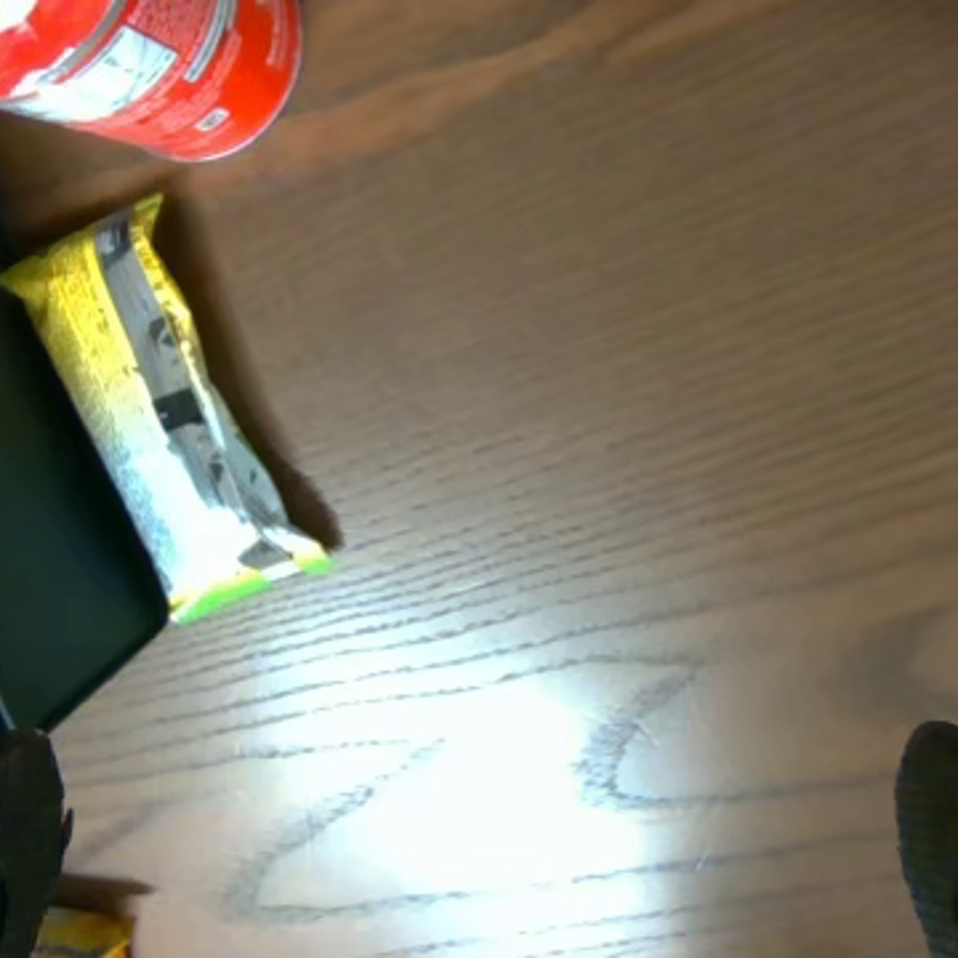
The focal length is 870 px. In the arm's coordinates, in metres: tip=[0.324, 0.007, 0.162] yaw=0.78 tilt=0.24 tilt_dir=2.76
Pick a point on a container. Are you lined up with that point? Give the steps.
Container: pixel (163, 75)
Spot straight below the gripper: (525, 472)
Gap right in the image ≈ -0.078 m
Gap up in the image ≈ 0.099 m
Image right, in the arm's axes = (cos(yaw), sin(yaw)) = (cos(0.78), sin(0.78)) = (0.711, 0.703)
Image up, in the arm's axes = (-sin(yaw), cos(yaw)) = (-0.703, 0.711)
Move = gap right × image right + gap up × image up = -0.078 × (0.711, 0.703) + 0.099 × (-0.703, 0.711) = (-0.125, 0.016) m
Goal = tip + move = (0.324, 0.007) + (-0.125, 0.016) = (0.199, 0.023) m
Distance to move = √((-0.125)² + 0.016²) = 0.126 m
Lined up (within 0.02 m)? 0.126 ≥ 0.02, so no
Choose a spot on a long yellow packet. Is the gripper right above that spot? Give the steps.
Long yellow packet: pixel (97, 291)
Spot straight below the gripper: (525, 472)
Gap right in the image ≈ -0.122 m
Gap up in the image ≈ 0.053 m
Image right, in the arm's axes = (cos(yaw), sin(yaw)) = (cos(0.78), sin(0.78)) = (0.711, 0.703)
Image up, in the arm's axes = (-sin(yaw), cos(yaw)) = (-0.703, 0.711)
Move = gap right × image right + gap up × image up = -0.122 × (0.711, 0.703) + 0.053 × (-0.703, 0.711) = (-0.124, -0.048) m
Goal = tip + move = (0.324, 0.007) + (-0.124, -0.048) = (0.200, -0.041) m
Distance to move = √((-0.124)² + (-0.048)²) = 0.133 m
Lined up (within 0.02 m)? 0.133 ≥ 0.02, so no
